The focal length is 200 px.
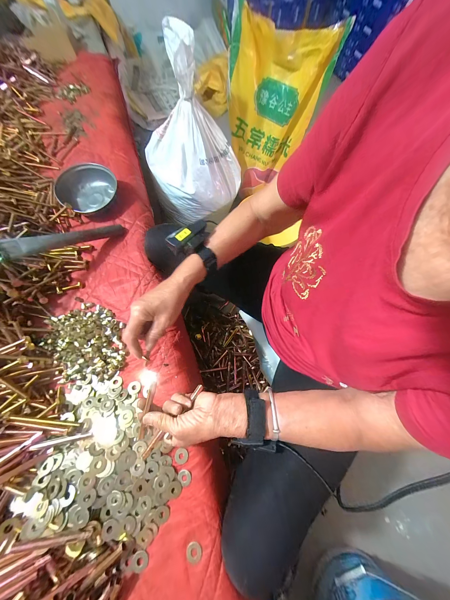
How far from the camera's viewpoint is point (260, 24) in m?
0.557

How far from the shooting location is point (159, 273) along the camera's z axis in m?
0.463

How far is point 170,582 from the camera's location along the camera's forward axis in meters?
0.271

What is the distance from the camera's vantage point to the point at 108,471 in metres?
0.295

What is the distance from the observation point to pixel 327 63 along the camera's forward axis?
526mm

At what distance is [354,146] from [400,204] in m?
0.079

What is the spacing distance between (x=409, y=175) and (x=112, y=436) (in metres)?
0.478

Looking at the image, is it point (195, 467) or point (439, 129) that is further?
point (195, 467)

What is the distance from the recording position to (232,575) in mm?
259

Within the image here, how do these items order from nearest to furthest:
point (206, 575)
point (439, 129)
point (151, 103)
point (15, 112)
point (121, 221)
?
point (439, 129), point (206, 575), point (121, 221), point (15, 112), point (151, 103)

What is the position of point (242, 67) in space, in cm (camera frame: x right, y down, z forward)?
(5.2, -71.0, 61.2)

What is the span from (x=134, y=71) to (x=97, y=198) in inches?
72.20

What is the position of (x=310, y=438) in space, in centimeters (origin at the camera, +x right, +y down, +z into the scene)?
(11.8, 19.0, 27.5)

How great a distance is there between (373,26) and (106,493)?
262.6 centimetres

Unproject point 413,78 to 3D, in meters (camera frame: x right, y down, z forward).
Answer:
(0.141, -0.165, 0.150)

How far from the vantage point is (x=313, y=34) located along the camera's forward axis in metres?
0.502

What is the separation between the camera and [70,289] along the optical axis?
0.435 m

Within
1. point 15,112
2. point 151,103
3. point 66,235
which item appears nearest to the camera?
point 66,235

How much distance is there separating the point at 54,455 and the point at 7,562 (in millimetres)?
103

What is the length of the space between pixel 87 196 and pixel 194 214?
344 millimetres

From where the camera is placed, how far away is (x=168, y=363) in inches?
14.96

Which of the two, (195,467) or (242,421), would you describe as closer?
(242,421)
